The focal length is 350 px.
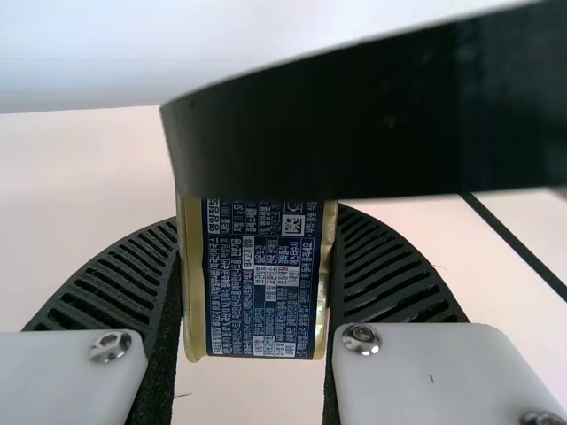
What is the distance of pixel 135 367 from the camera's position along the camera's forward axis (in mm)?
65

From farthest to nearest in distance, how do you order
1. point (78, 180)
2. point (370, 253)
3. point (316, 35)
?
1. point (316, 35)
2. point (78, 180)
3. point (370, 253)

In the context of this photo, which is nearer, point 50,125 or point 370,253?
point 370,253

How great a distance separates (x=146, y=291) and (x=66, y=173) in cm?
27.9

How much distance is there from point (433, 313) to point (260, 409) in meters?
0.192

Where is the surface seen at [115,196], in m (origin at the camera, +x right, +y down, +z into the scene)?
(-0.151, -0.010, 0.310)

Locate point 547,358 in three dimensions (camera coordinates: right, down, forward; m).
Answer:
(0.253, 0.145, 0.329)

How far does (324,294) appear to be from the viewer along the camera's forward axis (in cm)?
11.0

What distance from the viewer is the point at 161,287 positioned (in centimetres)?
9.2

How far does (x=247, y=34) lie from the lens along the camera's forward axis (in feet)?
1.485

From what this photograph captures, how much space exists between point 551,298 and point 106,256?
1.517ft

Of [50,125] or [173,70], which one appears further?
[173,70]

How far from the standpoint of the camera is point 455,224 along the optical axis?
0.423 meters

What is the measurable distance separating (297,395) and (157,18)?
0.407 metres

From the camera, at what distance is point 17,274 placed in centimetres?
24.4

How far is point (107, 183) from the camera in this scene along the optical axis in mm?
317

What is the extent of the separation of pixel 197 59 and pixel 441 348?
45.9 cm

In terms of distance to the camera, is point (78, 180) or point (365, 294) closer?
point (365, 294)

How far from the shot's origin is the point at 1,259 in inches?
9.75

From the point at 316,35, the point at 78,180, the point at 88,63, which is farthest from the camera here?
the point at 316,35

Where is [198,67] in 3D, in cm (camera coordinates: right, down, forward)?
(-11.3, -18.3, 45.2)

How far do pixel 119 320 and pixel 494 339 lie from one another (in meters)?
0.080

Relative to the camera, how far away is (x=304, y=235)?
105 mm
